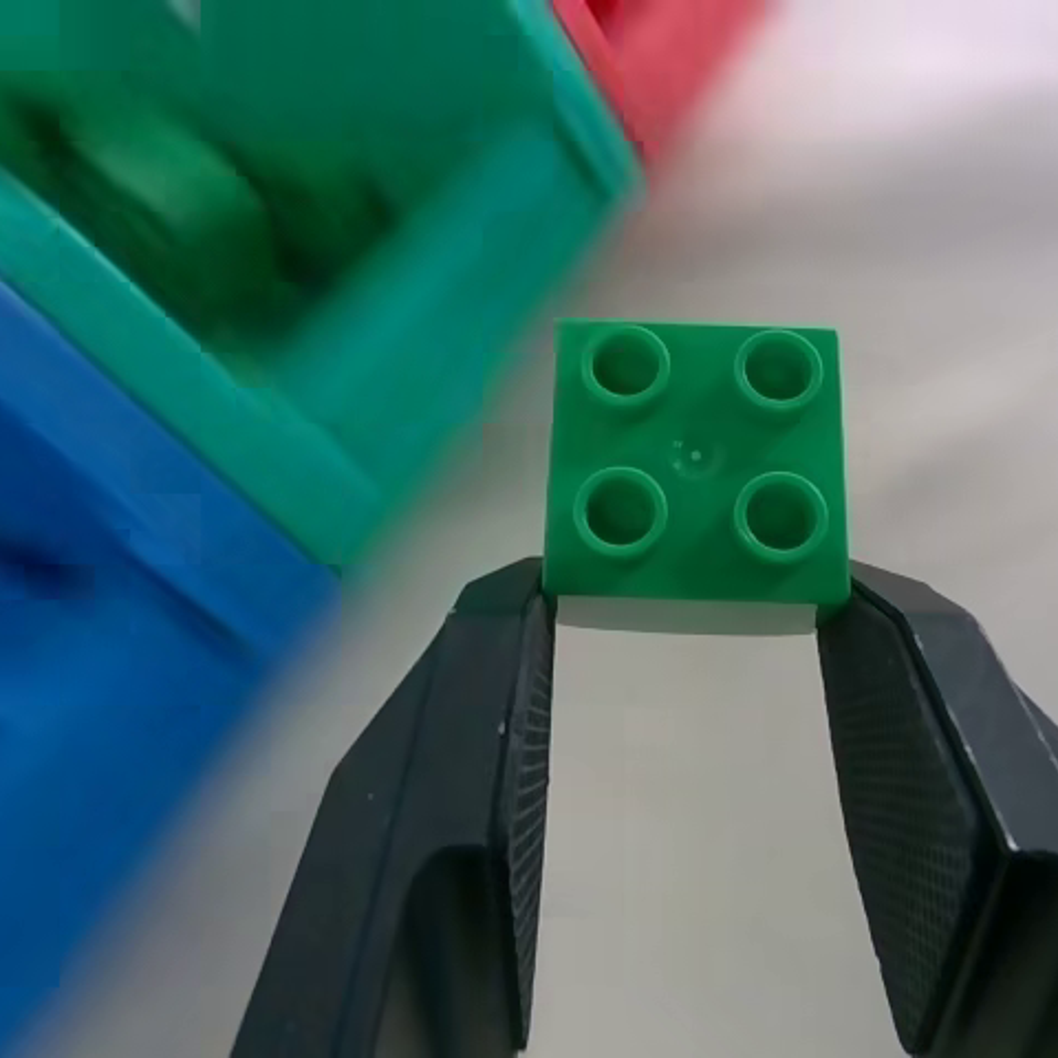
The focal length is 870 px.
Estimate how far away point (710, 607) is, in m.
0.090
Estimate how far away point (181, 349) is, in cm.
12.8
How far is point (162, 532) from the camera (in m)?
0.126
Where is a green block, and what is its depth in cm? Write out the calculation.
Position in the image: (699, 430)
Edge pixels: (551, 456), (842, 468)
Size in pixels = sqrt((842 - 551)^2 + (468 - 456)^2) = 291 px
Real size ≈ 3.1 cm
Distance = focal length * real size / size in pixels = 870 * 3.1 / 291 = 9.3 cm
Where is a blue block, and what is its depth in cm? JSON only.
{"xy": [111, 605], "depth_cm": 12.4}
